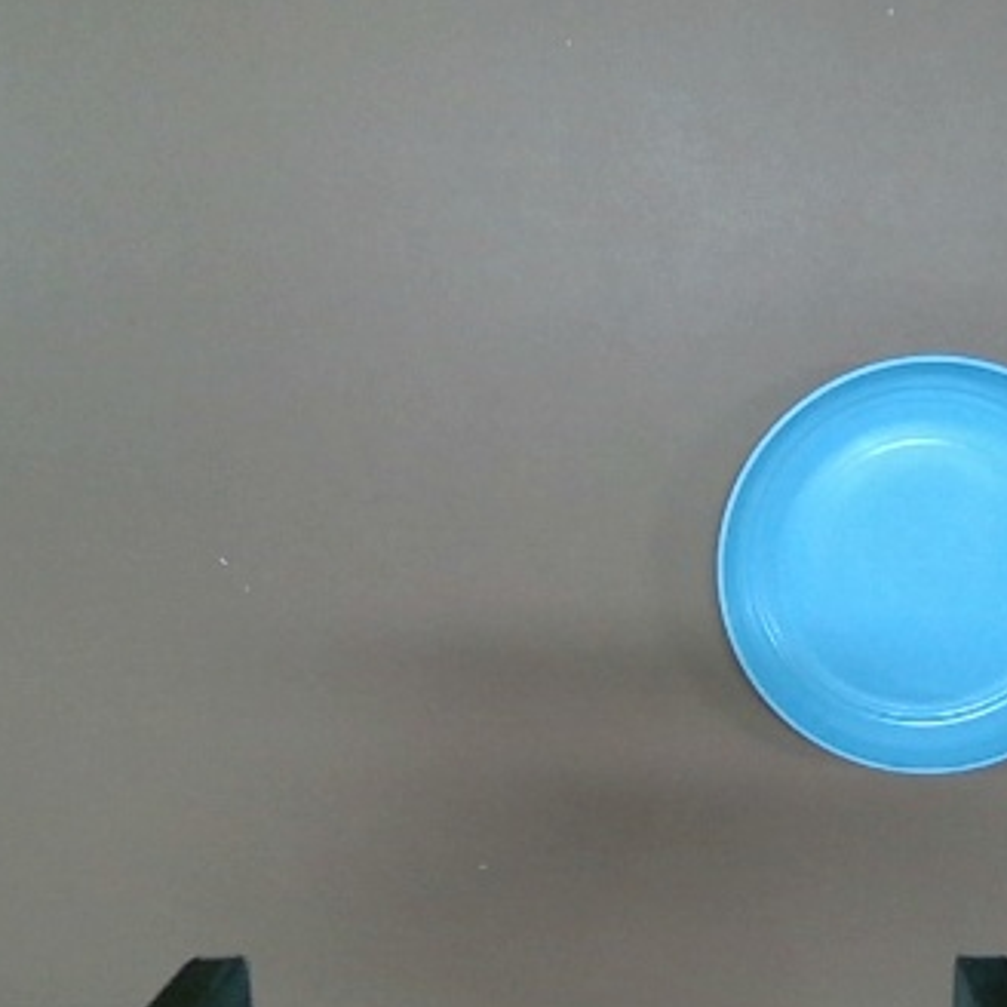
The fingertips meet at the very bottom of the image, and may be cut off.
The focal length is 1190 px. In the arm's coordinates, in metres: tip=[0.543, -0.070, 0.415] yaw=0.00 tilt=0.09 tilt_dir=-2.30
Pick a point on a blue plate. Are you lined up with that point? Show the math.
Blue plate: pixel (934, 529)
Where the gripper would land: (711, 531)
Error right in the image: about 0.106 m
Error up in the image: about 0.000 m
Image right, in the arm's axes = (cos(yaw), sin(yaw)) = (cos(0.00), sin(0.00)) = (1.000, 0.000)
Image up, in the arm's axes = (-sin(yaw), cos(yaw)) = (0.000, 1.000)
Move = error right * image right + error up * image up = 0.106 * (1.000, 0.000) + 0.000 * (0.000, 1.000) = (0.106, 0.000) m
New position = tip + move = (0.543, -0.070) + (0.106, 0.000) = (0.649, -0.070) m
Length of the move = sqrt(0.106^2 + 0.000^2) = 0.106 m
Lined up (within 0.02 m)? 0.106 >= 0.02, so no
